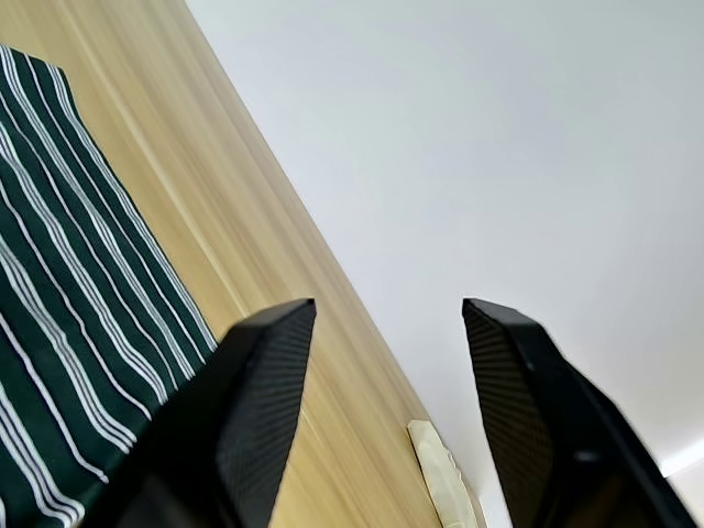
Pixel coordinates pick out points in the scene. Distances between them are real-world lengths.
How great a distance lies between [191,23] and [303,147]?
275 millimetres

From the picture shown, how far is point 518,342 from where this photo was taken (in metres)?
0.07

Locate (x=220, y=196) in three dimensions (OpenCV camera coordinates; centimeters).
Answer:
(-15.8, -9.8, 38.1)

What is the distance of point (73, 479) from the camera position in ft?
0.42

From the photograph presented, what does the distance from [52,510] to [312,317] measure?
12.3cm

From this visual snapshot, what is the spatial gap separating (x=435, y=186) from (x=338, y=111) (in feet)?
0.74

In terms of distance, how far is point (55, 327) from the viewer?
152 millimetres

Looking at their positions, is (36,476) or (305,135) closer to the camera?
(36,476)

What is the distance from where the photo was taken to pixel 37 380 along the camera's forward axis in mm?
134

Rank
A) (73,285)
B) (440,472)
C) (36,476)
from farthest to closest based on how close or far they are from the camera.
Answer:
(440,472), (73,285), (36,476)

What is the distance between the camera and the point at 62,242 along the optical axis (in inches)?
7.13

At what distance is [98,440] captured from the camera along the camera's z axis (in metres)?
0.14

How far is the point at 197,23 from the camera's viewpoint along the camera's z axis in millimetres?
608

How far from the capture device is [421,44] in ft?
1.89

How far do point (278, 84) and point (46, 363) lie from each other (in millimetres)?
625

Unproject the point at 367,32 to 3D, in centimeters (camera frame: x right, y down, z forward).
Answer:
(1.5, -43.4, 58.0)

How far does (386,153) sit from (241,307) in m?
0.44

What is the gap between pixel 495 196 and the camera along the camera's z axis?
0.61 metres

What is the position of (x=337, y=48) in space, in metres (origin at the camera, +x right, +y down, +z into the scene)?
(-0.039, -0.413, 0.592)

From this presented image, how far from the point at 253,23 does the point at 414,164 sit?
0.38m

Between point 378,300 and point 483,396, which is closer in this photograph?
point 483,396

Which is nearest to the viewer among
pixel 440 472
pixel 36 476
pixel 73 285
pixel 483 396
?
pixel 483 396
